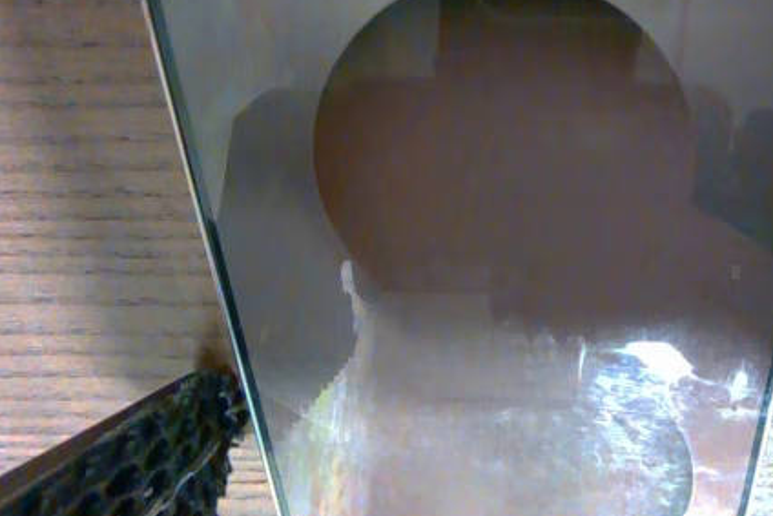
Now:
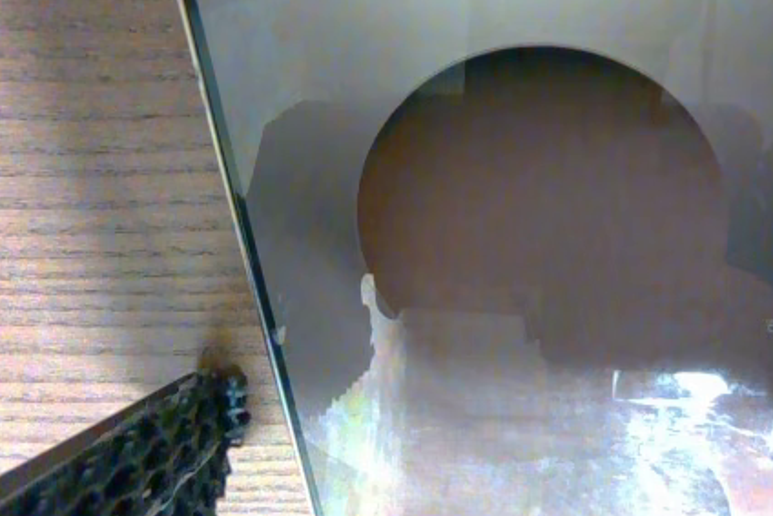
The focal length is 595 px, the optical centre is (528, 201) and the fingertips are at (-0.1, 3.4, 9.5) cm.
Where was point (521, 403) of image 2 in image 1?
[488, 360]
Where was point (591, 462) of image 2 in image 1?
[554, 413]
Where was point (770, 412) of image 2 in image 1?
[733, 361]
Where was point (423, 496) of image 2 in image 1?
[387, 452]
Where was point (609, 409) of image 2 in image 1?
[574, 359]
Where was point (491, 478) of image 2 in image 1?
[452, 432]
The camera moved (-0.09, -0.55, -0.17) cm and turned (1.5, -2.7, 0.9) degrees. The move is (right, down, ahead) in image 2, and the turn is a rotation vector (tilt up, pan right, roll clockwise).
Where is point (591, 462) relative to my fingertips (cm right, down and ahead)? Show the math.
In image 1: (554, 413)
Lens distortion: small
Corrected for the turn = (554, 413) rotated by (-1.5, 2.7, -0.9) degrees = (586, 431)
Parallax in y = 431 − 462 = -31 px
Pixels from centre = 431 − 201 = 230 px
Depth = (focal length × move down − pixels from centre × move ahead) ÷ parallax = (595 × (-0.55) − 230 × (-0.17)) ÷ (-31) = (-327.25 − (-39.1)) ÷ (-31) = -288.15 ÷ (-31) = 9.3 cm
Right of the camera = (x − centre x) × depth ÷ focal length = (591 − 528) × 9.3 ÷ 595 = 1.0 cm
Down from the camera = (y − centre y) × depth ÷ focal length = (462 − 201) × 9.3 ÷ 595 = 4.1 cm
From the fingertips = (right, down, depth) − fingertips = (1.0, 4.1, 9.3) − (-0.1, 3.4, 9.5) = (1.1, 0.7, -0.2) cm
Is that point where the fingertips would close? yes
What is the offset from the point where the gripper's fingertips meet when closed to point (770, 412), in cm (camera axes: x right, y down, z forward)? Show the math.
In image 1: (733, 361)
Lens distortion: small
Corrected for the turn = (733, 361) rotated by (-1.5, 2.7, -0.9) degrees = (769, 377)
Parallax in y = 377 − 412 = -35 px
Pixels from centre = 377 − 201 = 176 px
Depth = (focal length × move down − pixels from centre × move ahead) ÷ parallax = (595 × (-0.55) − 176 × (-0.17)) ÷ (-35) = (-327.25 − (-29.92)) ÷ (-35) = -297.33 ÷ (-35) = 8.5 cm
Right of the camera = (x − centre x) × depth ÷ focal length = (770 − 528) × 8.5 ÷ 595 = 3.5 cm
Down from the camera = (y − centre y) × depth ÷ focal length = (412 − 201) × 8.5 ÷ 595 = 3.0 cm
From the fingertips = (right, down, depth) − fingertips = (3.5, 3.0, 8.5) − (-0.1, 3.4, 9.5) = (3.6, -0.4, -1.0) cm
Is that point where the fingertips would close? maybe
